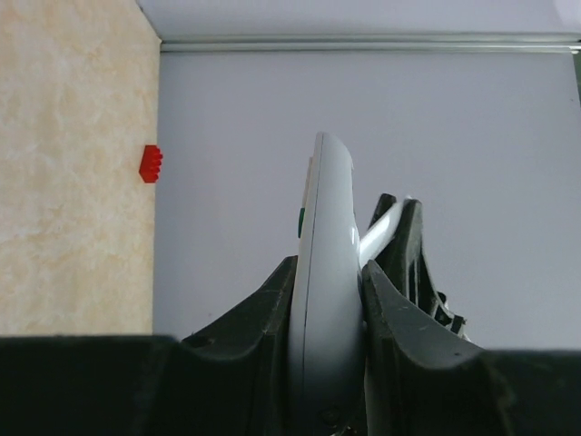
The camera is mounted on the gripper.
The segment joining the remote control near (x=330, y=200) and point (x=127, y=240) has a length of 58cm.
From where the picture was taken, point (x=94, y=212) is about 56cm away.
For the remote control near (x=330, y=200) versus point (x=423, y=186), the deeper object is point (x=423, y=186).
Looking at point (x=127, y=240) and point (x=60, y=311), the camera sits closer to point (x=60, y=311).
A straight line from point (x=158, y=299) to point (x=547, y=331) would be 80cm long.
